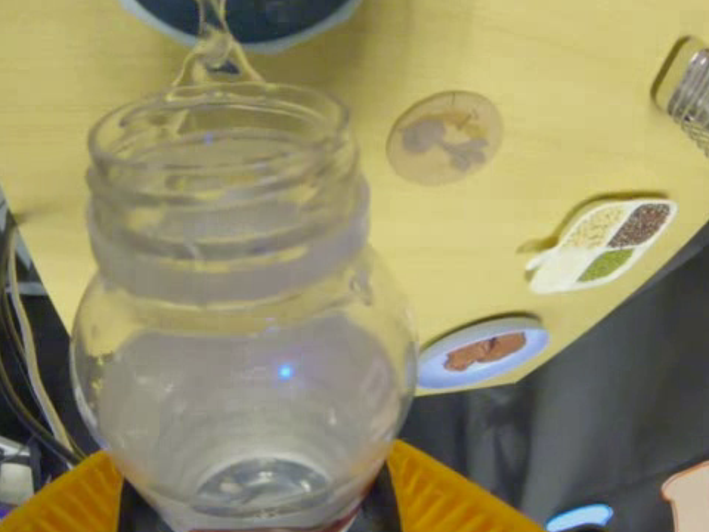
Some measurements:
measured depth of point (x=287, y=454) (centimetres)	8.1
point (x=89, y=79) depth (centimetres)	22.9
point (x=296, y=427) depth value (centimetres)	8.0
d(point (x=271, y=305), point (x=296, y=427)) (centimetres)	2.7
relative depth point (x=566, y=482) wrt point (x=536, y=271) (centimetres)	34.5
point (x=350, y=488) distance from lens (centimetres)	9.4
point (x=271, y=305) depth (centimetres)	7.3
